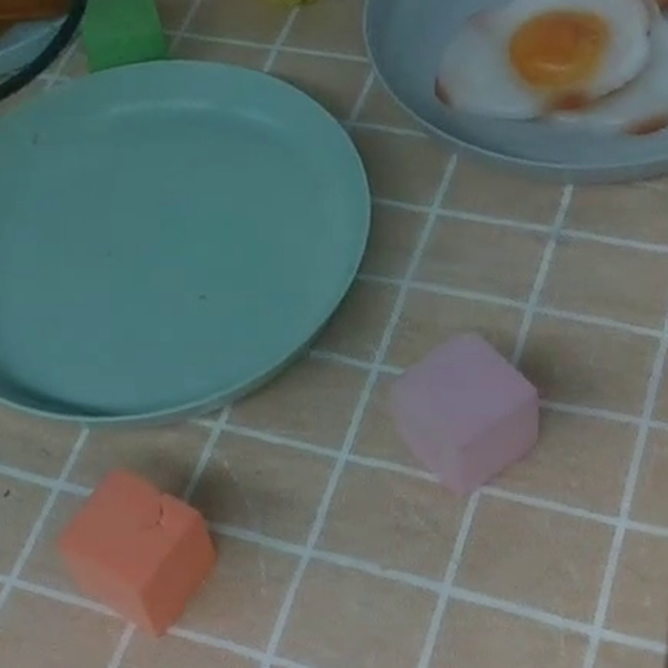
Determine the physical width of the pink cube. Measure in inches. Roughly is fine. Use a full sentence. The real-world width of the pink cube is close to 2 inches.
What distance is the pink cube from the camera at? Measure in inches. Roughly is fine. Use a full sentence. From the lens, the pink cube is about 18 inches away.
